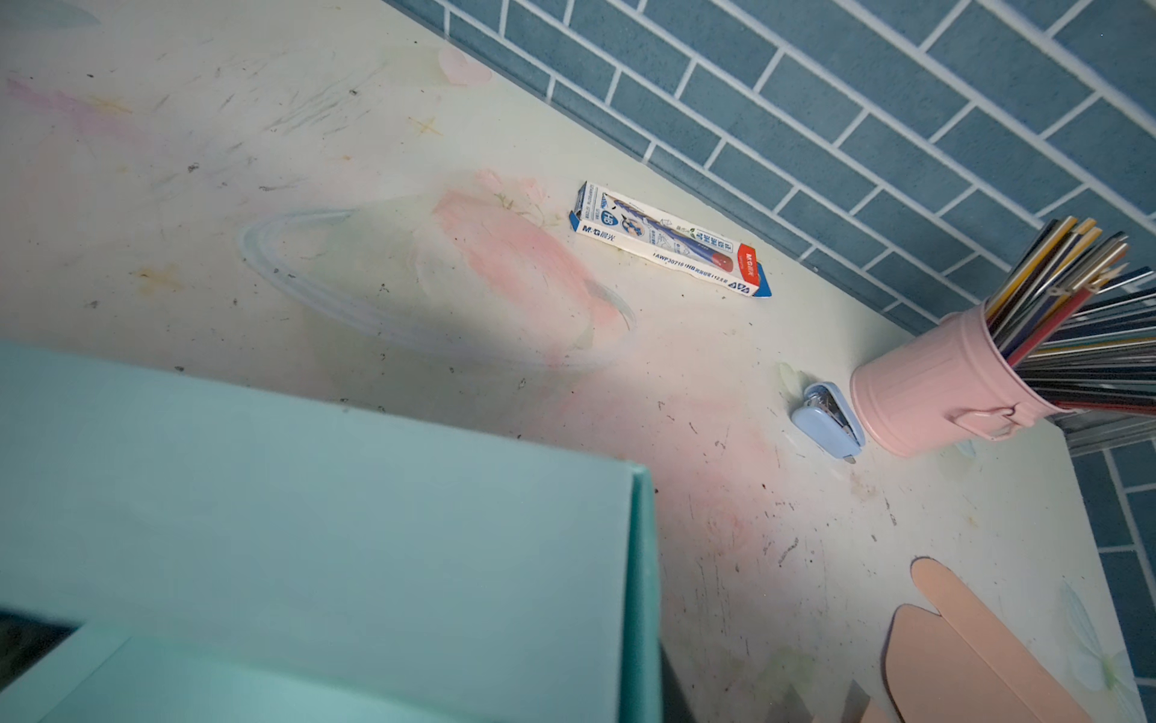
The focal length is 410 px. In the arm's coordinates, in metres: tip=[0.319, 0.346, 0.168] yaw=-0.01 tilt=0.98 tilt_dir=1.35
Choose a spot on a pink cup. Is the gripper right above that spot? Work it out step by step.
Pink cup: at (941, 390)
Going straight down, the gripper lands at: (497, 609)
Error right in the image ≈ 0.330 m
Error up in the image ≈ 0.143 m
Image right, in the arm's axes = (cos(yaw), sin(yaw)) = (cos(-0.01), sin(-0.01)) = (1.000, -0.010)
Image up, in the arm's axes = (-sin(yaw), cos(yaw)) = (0.010, 1.000)
Move = error right × image right + error up × image up = 0.330 × (1.000, -0.010) + 0.143 × (0.010, 1.000) = (0.331, 0.140) m
New position = tip + move = (0.319, 0.346) + (0.331, 0.140) = (0.650, 0.486) m
Length of the move = √(0.331² + 0.140²) = 0.359 m
Lined up (within 0.02 m)? 0.359 ≥ 0.02, so no
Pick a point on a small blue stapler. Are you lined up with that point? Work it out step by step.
Small blue stapler: at (825, 417)
Going straight down, the gripper lands at: (497, 609)
Error right in the image ≈ 0.252 m
Error up in the image ≈ 0.129 m
Image right, in the arm's axes = (cos(yaw), sin(yaw)) = (cos(-0.01), sin(-0.01)) = (1.000, -0.010)
Image up, in the arm's axes = (-sin(yaw), cos(yaw)) = (0.010, 1.000)
Move = error right × image right + error up × image up = 0.252 × (1.000, -0.010) + 0.129 × (0.010, 1.000) = (0.253, 0.126) m
New position = tip + move = (0.319, 0.346) + (0.253, 0.126) = (0.572, 0.472) m
Length of the move = √(0.253² + 0.126²) = 0.283 m
Lined up (within 0.02 m)? 0.283 ≥ 0.02, so no
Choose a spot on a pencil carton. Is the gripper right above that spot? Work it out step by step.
Pencil carton: at (607, 217)
Going straight down, the gripper lands at: (497, 609)
Error right in the image ≈ 0.068 m
Error up in the image ≈ 0.288 m
Image right, in the arm's axes = (cos(yaw), sin(yaw)) = (cos(-0.01), sin(-0.01)) = (1.000, -0.010)
Image up, in the arm's axes = (-sin(yaw), cos(yaw)) = (0.010, 1.000)
Move = error right × image right + error up × image up = 0.068 × (1.000, -0.010) + 0.288 × (0.010, 1.000) = (0.071, 0.287) m
New position = tip + move = (0.319, 0.346) + (0.071, 0.287) = (0.390, 0.633) m
Length of the move = √(0.071² + 0.287²) = 0.296 m
Lined up (within 0.02 m)? 0.296 ≥ 0.02, so no
